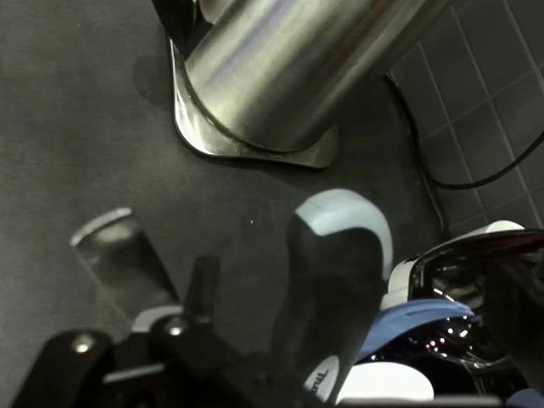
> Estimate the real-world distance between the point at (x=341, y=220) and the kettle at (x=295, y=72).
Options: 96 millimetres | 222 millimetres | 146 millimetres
222 millimetres
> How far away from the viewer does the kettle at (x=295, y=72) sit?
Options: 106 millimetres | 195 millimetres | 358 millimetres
358 millimetres
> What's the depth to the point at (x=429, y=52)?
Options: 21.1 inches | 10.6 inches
21.1 inches
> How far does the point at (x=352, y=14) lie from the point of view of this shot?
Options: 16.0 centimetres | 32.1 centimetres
32.1 centimetres
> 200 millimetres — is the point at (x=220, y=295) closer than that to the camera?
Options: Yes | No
No
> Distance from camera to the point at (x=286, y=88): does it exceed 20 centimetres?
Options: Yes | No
Yes
